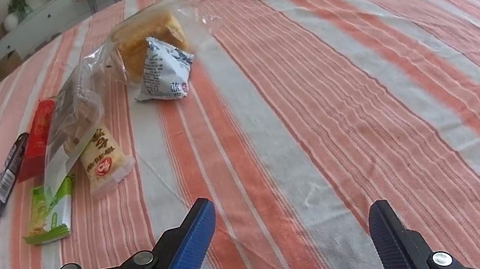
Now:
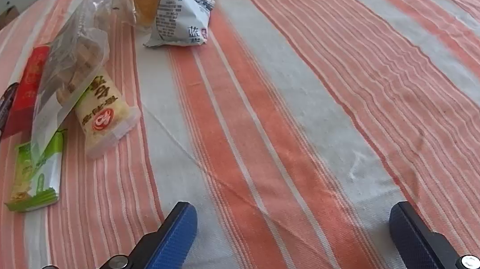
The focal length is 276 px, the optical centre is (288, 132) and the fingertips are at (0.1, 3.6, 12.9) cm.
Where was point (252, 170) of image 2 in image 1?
[224, 203]
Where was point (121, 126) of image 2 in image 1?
[119, 172]
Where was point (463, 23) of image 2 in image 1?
[425, 46]
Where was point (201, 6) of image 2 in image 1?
[181, 62]
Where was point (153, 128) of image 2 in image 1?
[145, 172]
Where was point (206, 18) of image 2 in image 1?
[186, 73]
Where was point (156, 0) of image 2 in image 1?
[141, 59]
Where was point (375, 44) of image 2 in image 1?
[335, 82]
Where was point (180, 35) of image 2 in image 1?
[164, 91]
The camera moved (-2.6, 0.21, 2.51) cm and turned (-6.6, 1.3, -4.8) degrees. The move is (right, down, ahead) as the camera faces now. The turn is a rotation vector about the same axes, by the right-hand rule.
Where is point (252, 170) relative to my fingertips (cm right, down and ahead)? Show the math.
Same point in image 1: (224, 203)
Lens distortion: small
With the camera's turn undone = (224, 203) rotated by (6.6, -1.3, 4.8) degrees = (214, 165)
Shift in x = 214 - 252 = -38 px
Pixels from centre = 214 - 288 = -74 px
Depth = (focal length * move right - pixels from centre * move ahead) / shift = (276 * (-2.6) - (-74) * 2.51) / (-38) = (-717.6 - (-185.74)) / (-38) = -531.86 / (-38) = 14.0 cm
Right of the camera = (x - centre x) * depth / focal length = (252 - 288) * 14.0 / 276 = -1.8 cm
Down from the camera = (y - centre y) * depth / focal length = (170 - 132) * 14.0 / 276 = 1.9 cm
From the fingertips = (right, down, depth) - fingertips = (-1.8, 1.9, 14.0) - (0.1, 3.6, 12.9) = (-1.9, -1.7, 1.1) cm
Is that point where the fingertips would close? maybe
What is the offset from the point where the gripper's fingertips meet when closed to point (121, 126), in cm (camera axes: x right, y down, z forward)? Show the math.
Same point in image 1: (119, 172)
Lens distortion: too large to triangulate
Depth ≈ 14.0 cm
Right of the camera ≈ -9.7 cm
Down from the camera ≈ -0.3 cm
From the fingertips = (right, down, depth) - fingertips = (-9.7, -0.3, 14.0) - (0.1, 3.6, 12.9) = (-9.8, -3.9, 1.1) cm
Is that point where the fingertips would close? no
